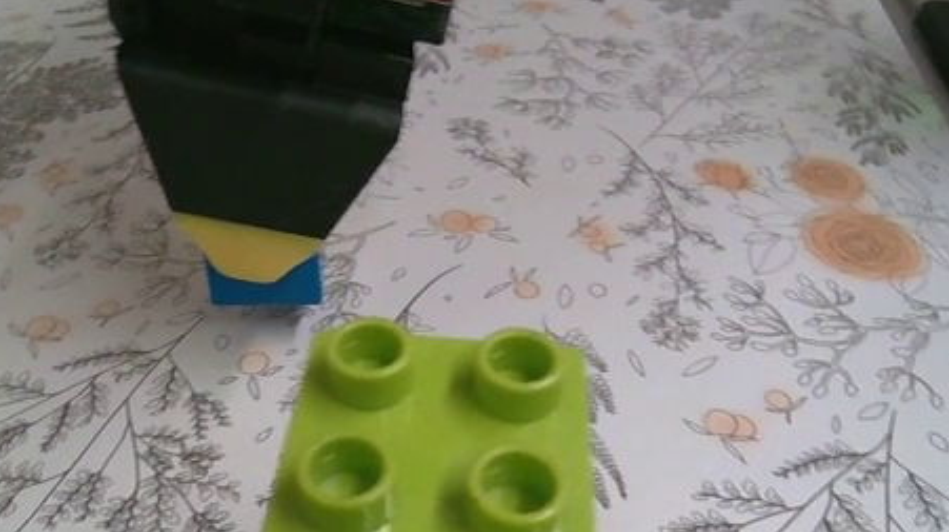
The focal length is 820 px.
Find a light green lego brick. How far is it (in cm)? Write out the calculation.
Position in the image: (428, 528)
Endpoints: (278, 473), (593, 503)
Size in the image = √((593 − 278)² + (503 − 473)²) = 316 px
Physical size ≈ 3.0 cm
Distance from the camera = focal length × physical size / size in the image = 820 × 3.0 / 316 = 7.8 cm
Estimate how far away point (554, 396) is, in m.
0.09
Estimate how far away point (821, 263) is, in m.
0.27
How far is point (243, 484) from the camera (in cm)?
21.0
